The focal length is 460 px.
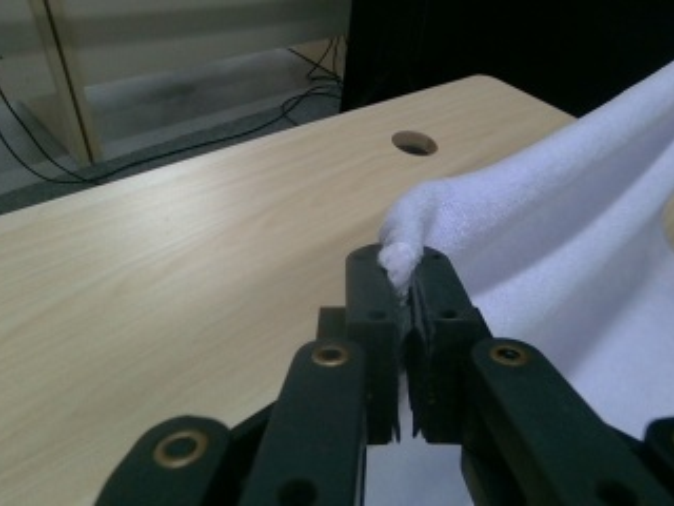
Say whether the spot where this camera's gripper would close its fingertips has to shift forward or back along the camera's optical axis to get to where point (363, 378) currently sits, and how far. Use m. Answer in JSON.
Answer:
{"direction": "back", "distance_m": 0.046}

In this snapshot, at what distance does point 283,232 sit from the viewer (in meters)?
0.359

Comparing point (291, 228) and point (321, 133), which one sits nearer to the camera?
point (291, 228)

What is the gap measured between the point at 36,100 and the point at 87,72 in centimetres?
20.4

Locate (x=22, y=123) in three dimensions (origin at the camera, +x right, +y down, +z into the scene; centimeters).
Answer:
(-92.0, -37.9, 135.3)

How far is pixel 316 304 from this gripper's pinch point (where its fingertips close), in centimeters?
20.3

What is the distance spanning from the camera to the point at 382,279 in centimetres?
9.4

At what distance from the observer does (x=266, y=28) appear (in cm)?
161.5

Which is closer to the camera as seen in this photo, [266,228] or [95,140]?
[266,228]

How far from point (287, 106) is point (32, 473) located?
1789mm

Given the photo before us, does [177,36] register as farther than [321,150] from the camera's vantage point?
Yes

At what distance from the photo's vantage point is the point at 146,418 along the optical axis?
0.800 feet

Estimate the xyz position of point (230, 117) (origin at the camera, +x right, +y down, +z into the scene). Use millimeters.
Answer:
(-401, -514, 1738)

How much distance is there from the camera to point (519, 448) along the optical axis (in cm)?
5.4

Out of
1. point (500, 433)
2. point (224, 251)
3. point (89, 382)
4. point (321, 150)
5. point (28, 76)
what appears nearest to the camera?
point (500, 433)

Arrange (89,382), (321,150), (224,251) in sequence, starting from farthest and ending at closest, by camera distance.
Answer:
1. (321,150)
2. (224,251)
3. (89,382)

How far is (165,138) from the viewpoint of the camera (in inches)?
62.00

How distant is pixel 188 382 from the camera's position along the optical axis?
10.29 inches

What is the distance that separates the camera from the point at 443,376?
0.256ft

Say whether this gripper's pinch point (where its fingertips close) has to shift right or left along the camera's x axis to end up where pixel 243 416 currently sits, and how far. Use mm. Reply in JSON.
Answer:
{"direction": "left", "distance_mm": 64}

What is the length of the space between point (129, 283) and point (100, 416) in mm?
93

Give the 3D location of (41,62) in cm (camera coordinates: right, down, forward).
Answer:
(-74.6, -48.1, 116.6)

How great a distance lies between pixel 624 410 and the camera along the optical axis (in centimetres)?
27.2

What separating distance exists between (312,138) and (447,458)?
32.9 centimetres

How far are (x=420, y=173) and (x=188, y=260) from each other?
0.235 meters

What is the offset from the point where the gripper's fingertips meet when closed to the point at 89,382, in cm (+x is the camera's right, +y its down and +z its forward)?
(-14.9, 6.4, 14.1)

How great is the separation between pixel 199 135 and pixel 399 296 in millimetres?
1651
